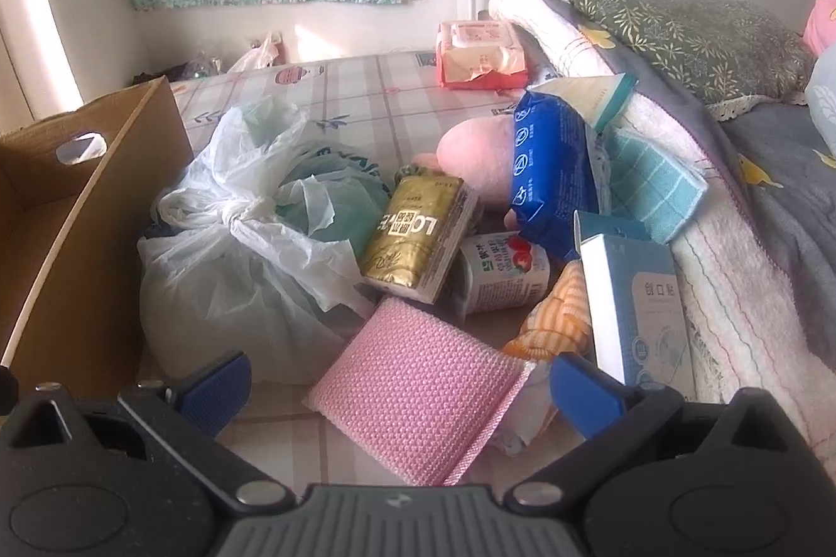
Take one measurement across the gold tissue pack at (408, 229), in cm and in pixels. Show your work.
True size ≈ 5.2 cm
Edge pixels: (382, 217), (456, 251)
Size in pixels = √((456 - 382)² + (251 - 217)²) = 81 px
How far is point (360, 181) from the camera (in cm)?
32.7
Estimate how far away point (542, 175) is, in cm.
29.0
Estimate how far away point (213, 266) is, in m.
0.273
